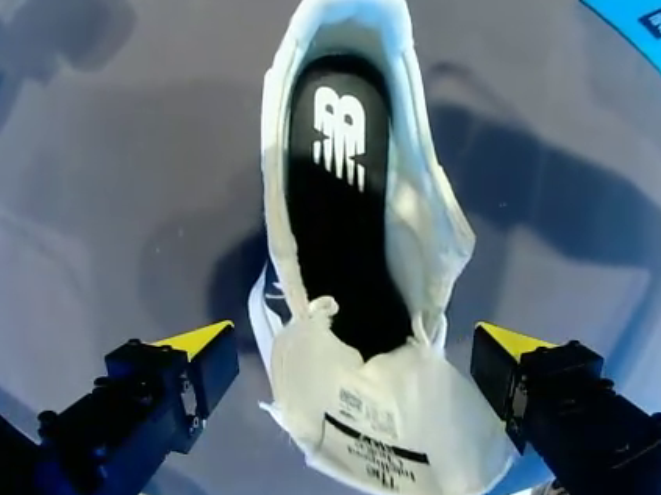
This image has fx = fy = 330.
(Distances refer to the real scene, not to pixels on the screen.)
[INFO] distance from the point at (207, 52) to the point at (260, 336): 20.4 centimeters
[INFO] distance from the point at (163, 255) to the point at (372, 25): 19.5 centimeters
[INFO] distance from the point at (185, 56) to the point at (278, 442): 31.1 centimeters
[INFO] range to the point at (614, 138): 24.9 centimeters
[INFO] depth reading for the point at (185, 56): 19.4 centimeters
